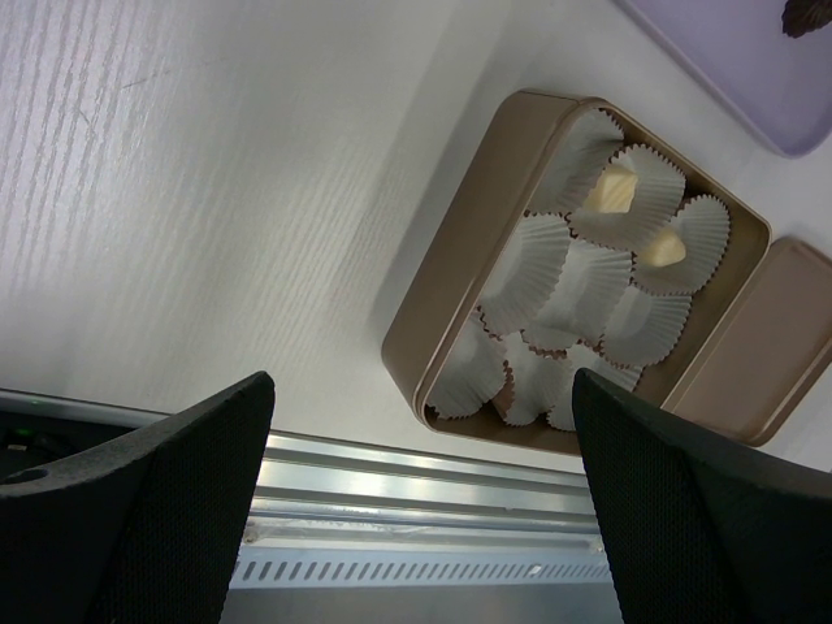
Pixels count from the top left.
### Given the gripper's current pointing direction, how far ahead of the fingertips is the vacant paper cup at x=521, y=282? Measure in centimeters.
12.8 cm

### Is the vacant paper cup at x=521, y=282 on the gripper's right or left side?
right

